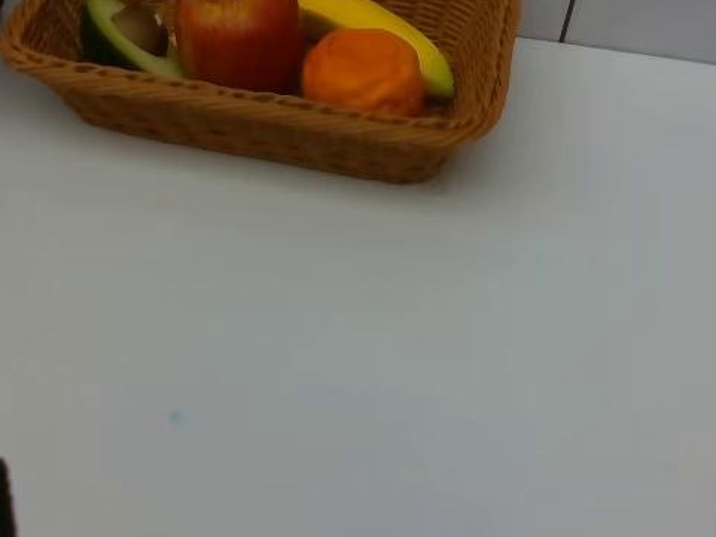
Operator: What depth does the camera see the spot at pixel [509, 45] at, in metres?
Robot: 0.556
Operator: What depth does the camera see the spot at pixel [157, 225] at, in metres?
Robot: 0.524
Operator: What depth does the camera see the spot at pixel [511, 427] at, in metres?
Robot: 0.445
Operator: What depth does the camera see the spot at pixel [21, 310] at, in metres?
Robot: 0.475
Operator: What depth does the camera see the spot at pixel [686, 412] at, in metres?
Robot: 0.460
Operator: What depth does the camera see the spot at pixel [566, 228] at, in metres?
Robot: 0.546
